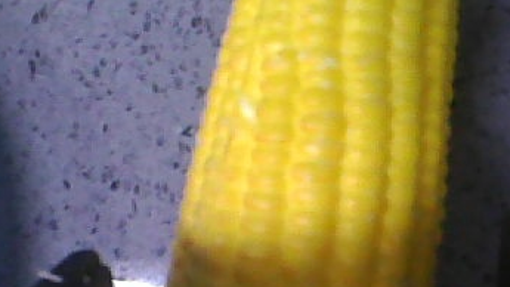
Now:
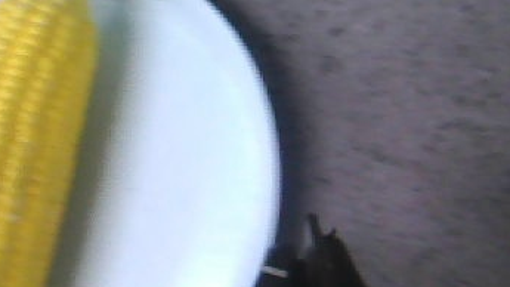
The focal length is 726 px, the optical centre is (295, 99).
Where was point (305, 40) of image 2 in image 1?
[2, 32]
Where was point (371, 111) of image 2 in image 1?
[92, 119]
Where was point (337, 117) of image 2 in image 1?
[51, 132]
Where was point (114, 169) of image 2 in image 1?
out of view
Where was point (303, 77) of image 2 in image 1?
[5, 83]
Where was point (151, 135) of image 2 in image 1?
out of view
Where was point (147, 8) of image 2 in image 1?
out of view
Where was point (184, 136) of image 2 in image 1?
out of view
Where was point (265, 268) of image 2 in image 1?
on the gripper
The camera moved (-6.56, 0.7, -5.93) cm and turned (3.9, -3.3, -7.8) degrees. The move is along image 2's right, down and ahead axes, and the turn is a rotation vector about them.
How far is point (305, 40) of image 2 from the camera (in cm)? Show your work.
Match in image 1: (2, 32)
Lens distortion: small
Corrected for the turn = (2, 32) rotated by (-3.9, 3.3, 7.8) degrees = (59, 47)
Disparity in x = 59 - 305 = -246 px
Pixels from centre = 59 - 295 = -236 px
Depth = (focal length * move right - pixels from centre * move ahead) / disparity = (726 * (-6.56) - (-236) * (-5.93)) / (-246) = (-4762.56 - 1399.48) / (-246) = -6162.04 / (-246) = 25.0 cm
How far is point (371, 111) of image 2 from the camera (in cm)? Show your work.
Match in image 1: (92, 119)
Lens distortion: small
Corrected for the turn = (92, 119) rotated by (-3.9, 3.3, 7.8) degrees = (132, 143)
Disparity in x = 132 - 371 = -239 px
Pixels from centre = 132 - 295 = -163 px
Depth = (focal length * move right - pixels from centre * move ahead) / disparity = (726 * (-6.56) - (-163) * (-5.93)) / (-239) = (-4762.56 - 966.59) / (-239) = -5729.15 / (-239) = 24.0 cm
